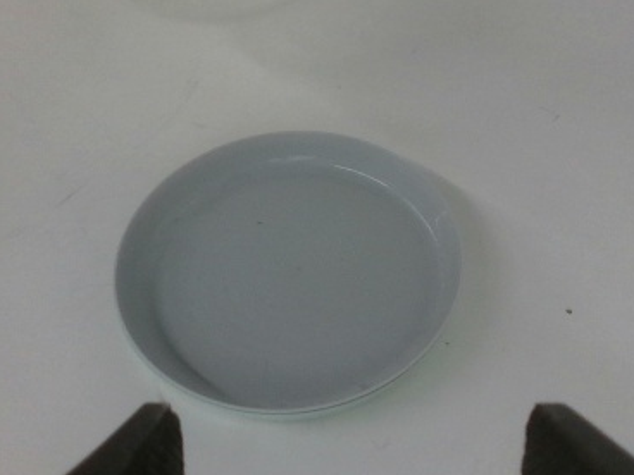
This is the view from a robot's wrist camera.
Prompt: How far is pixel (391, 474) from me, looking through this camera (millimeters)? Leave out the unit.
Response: 360

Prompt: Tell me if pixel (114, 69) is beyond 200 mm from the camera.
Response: Yes.

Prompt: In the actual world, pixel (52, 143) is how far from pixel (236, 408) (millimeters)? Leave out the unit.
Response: 244

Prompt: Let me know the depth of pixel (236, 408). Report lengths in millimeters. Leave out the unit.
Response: 358

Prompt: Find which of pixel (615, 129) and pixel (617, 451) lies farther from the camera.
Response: pixel (615, 129)

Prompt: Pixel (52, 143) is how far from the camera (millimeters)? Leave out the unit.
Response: 506

